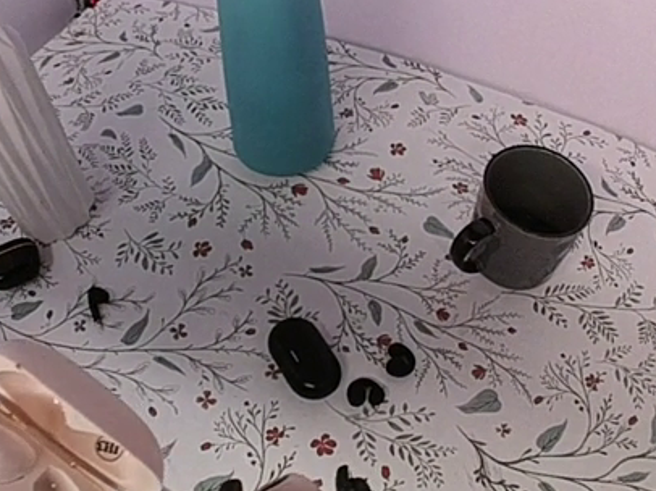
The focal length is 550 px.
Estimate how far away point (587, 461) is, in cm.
34.1
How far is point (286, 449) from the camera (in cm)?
36.9
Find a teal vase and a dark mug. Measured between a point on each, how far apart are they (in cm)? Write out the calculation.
Teal vase: at (270, 4), depth ≈ 37.5 cm
Dark mug: at (535, 205), depth ≈ 43.3 cm
Offset across the image ≈ 26.3 cm
Depth offset = 43.3 − 37.5 = 5.8 cm
Distance = √(offset across the image² + depth offset²) = √(26.3² + 5.8²) = 26.9 cm
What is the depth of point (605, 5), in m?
0.44
